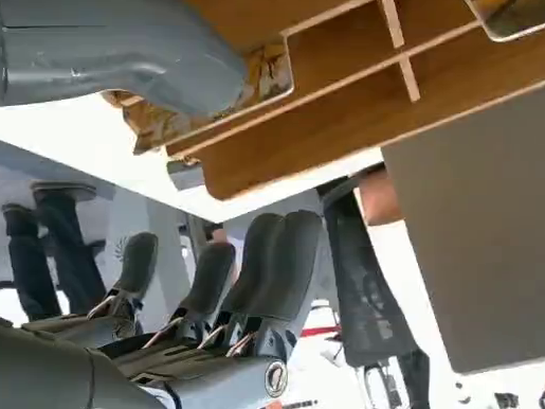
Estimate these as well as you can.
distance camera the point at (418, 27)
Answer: About 17.6 cm
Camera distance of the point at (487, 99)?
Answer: About 17.9 cm
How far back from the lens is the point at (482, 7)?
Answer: About 13.3 cm
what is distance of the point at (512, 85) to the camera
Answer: About 17.6 cm
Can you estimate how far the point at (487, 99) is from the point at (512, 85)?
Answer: About 0.9 cm
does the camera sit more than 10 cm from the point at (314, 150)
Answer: Yes
